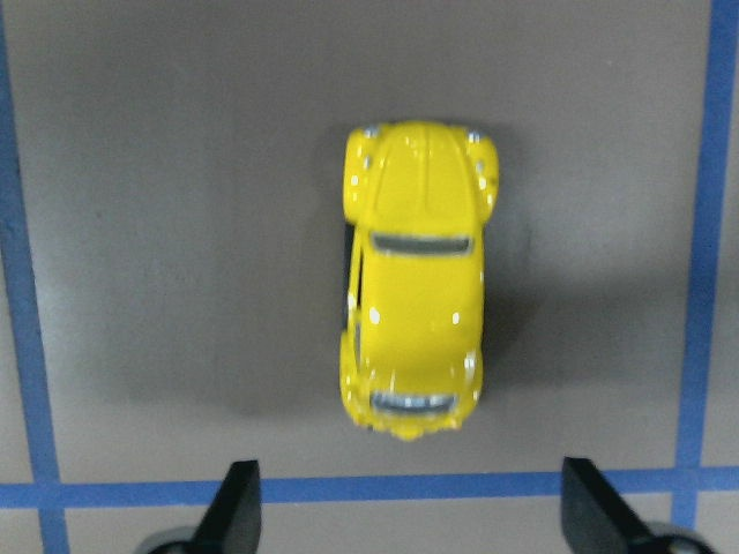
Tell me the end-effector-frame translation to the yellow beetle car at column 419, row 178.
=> 0.2 centimetres to the right / 8.7 centimetres up / 0.7 centimetres forward
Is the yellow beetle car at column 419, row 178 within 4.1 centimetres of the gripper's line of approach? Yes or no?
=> no
